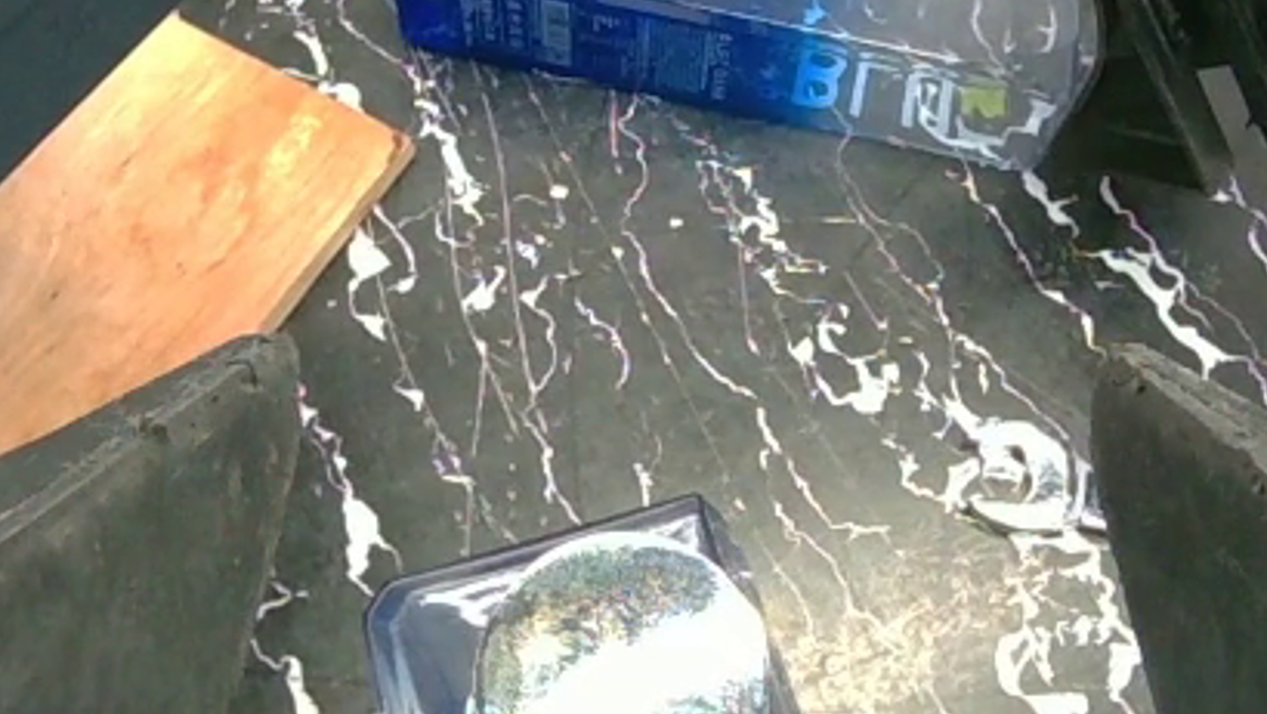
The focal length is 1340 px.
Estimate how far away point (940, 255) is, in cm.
54.0
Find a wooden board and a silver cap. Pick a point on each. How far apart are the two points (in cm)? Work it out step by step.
Wooden board: at (165, 224), depth ≈ 50.6 cm
Silver cap: at (622, 647), depth ≈ 15.0 cm
Difference in the image plane ≈ 20.2 cm
Depth difference = 50.6 - 15.0 = 35.6 cm
Total distance = √(difference in the image plane² + depth difference²) = √(20.2² + 35.6²) = 40.9 cm
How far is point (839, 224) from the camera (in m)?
0.543
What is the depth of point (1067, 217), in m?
0.554
